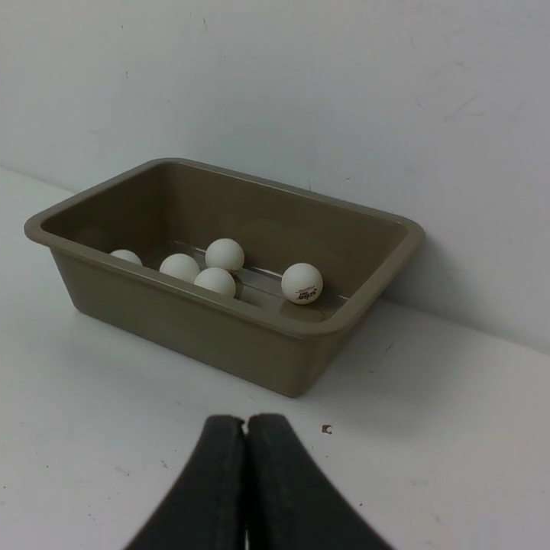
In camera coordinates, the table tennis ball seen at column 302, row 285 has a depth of 66.1 centimeters.
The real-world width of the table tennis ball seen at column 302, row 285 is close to 4.0 centimeters.
